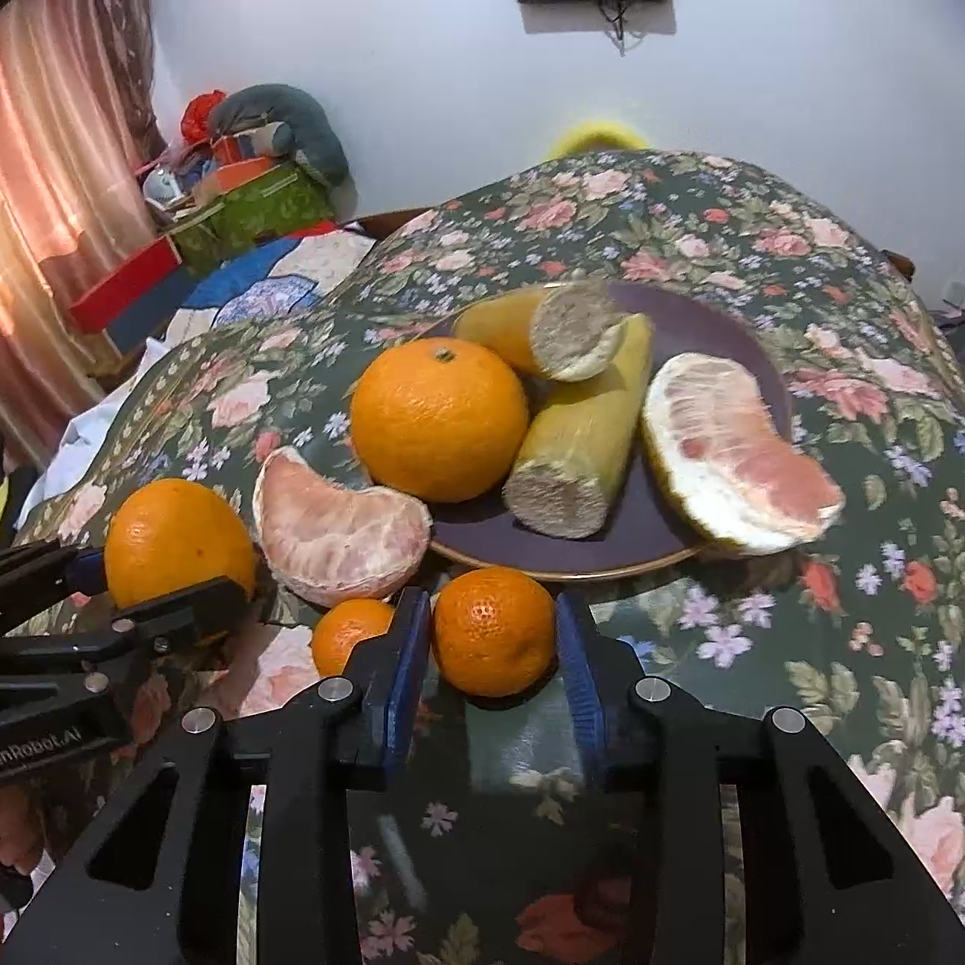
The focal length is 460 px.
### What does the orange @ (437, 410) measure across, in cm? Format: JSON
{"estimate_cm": 6.3}

